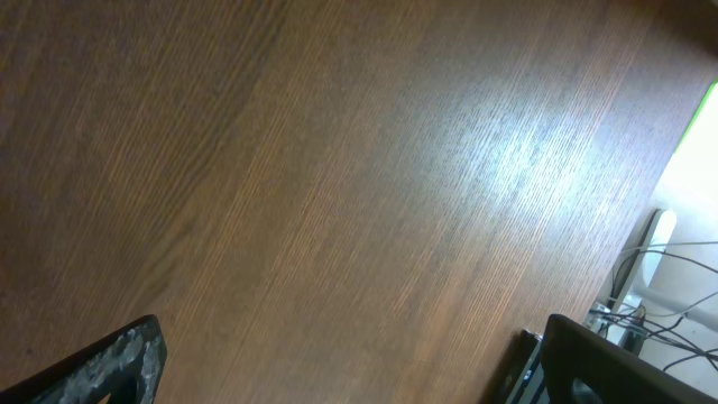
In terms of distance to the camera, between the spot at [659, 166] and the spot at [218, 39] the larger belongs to the spot at [659, 166].
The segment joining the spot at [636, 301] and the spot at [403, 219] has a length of 146.6 centimetres.
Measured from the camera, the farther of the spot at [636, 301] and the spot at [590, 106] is the spot at [636, 301].
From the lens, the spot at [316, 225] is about 29.7 centimetres away.
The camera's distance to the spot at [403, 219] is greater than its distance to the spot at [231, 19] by 4.9 centimetres.
